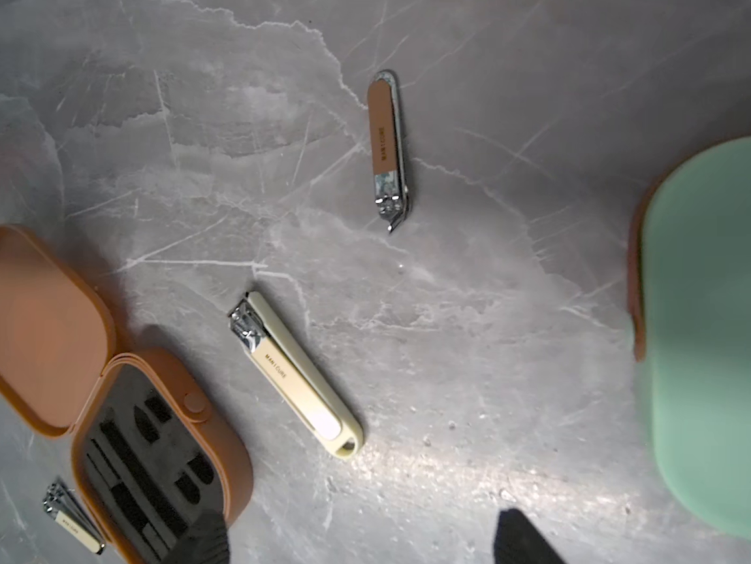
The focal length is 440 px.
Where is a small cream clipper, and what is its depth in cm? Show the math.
Position in the image: (74, 516)
Opposite edges: (47, 488), (99, 554)
Apparent span = sqrt((99 - 47)^2 + (554 - 488)^2) = 84 px
Actual span ≈ 5.7 cm
Distance from the camera = focal length * actual span / apparent span = 440 * 5.7 / 84 = 29.9 cm
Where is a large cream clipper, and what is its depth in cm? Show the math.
Position in the image: (294, 375)
Opposite edges: (238, 302), (353, 454)
Apparent span = sqrt((353 - 238)^2 + (454 - 302)^2) = 191 px
Actual span ≈ 8.7 cm
Distance from the camera = focal length * actual span / apparent span = 440 * 8.7 / 191 = 20.0 cm
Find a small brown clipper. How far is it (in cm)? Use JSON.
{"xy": [385, 151], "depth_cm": 17.7}
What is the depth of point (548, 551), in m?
0.080
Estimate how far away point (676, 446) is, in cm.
13.1
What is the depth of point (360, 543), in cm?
21.1
